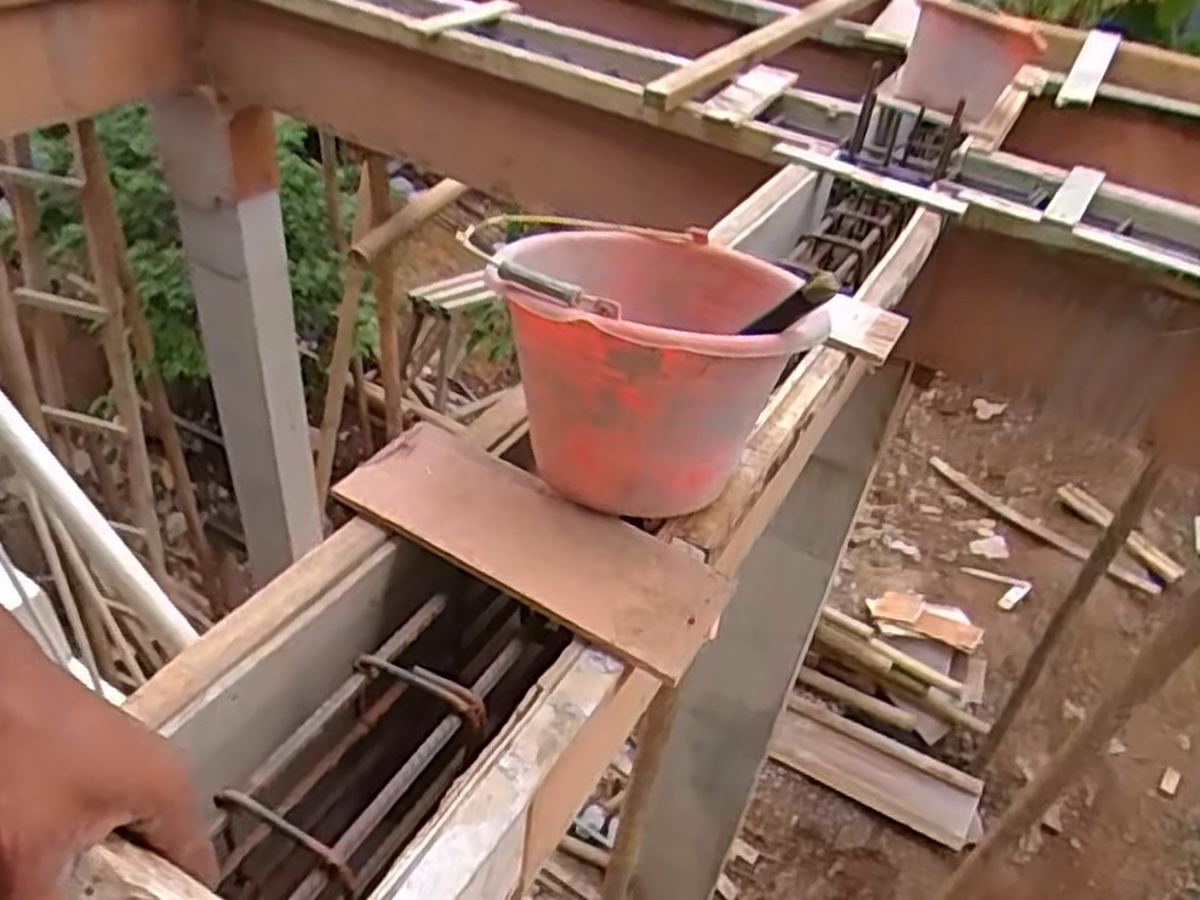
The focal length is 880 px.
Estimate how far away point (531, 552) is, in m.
0.76
